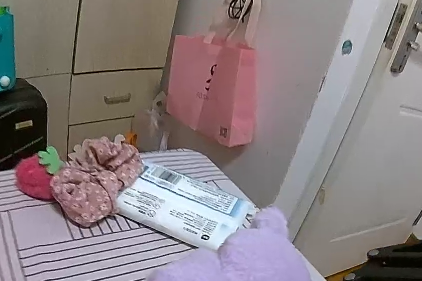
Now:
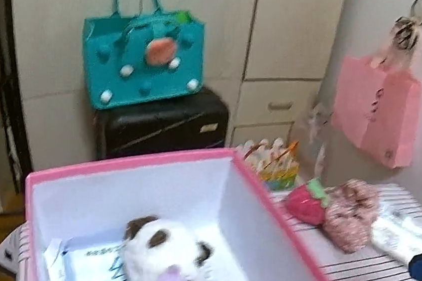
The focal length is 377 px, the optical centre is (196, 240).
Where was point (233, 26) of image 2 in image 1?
[57, 19]
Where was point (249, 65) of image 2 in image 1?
[79, 58]
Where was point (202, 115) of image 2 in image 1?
[15, 111]
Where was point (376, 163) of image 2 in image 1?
[215, 145]
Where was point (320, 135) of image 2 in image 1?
[162, 125]
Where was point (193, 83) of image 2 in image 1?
[5, 78]
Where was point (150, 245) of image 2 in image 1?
out of view
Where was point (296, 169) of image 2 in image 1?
hidden
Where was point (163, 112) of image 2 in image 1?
out of view
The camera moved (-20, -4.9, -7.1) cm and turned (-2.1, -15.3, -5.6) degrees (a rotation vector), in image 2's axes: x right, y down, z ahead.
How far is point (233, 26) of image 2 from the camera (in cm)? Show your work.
Match in image 1: (57, 19)
Lens distortion: too large to triangulate
Depth by eye ≈ 100.7 cm
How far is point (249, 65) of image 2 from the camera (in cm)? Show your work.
Match in image 1: (79, 58)
Lens distortion: too large to triangulate
Depth by eye ≈ 113.2 cm
